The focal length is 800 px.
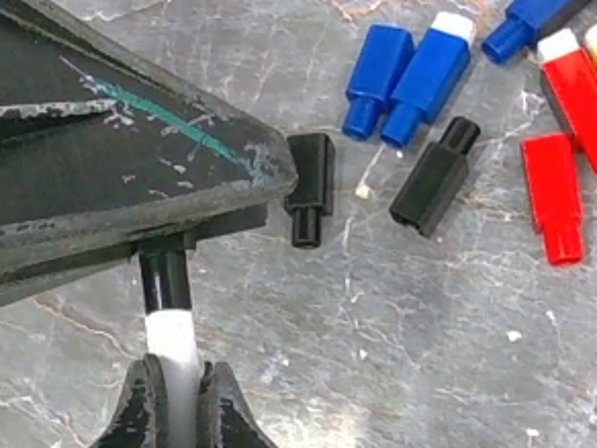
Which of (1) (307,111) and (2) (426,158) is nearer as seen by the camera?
(2) (426,158)

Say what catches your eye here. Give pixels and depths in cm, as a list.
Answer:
- black cap [160, 283]: 14.7 cm
- pen [176, 346]: 14.2 cm

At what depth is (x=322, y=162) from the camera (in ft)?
0.784

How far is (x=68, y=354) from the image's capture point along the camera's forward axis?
0.831 ft

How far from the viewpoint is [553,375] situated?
0.706 ft

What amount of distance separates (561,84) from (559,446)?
0.095 m

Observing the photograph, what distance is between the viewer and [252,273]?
24.5 cm

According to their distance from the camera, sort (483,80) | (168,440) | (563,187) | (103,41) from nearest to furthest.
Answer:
(168,440) < (103,41) < (563,187) < (483,80)

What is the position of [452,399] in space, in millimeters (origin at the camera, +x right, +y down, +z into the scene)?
(42, 48, 220)

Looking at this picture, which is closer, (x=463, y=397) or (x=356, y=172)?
(x=463, y=397)

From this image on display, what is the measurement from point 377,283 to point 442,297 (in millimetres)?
19

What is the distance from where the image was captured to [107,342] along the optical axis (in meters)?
0.251

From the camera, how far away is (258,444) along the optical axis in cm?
10.1

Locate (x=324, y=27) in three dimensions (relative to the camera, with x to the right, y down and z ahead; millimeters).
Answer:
(7, -62, 266)

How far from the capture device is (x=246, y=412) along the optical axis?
117mm

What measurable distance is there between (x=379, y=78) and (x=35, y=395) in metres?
0.147

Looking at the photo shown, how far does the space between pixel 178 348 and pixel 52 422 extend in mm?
127

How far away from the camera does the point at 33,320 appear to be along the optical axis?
26.1 cm
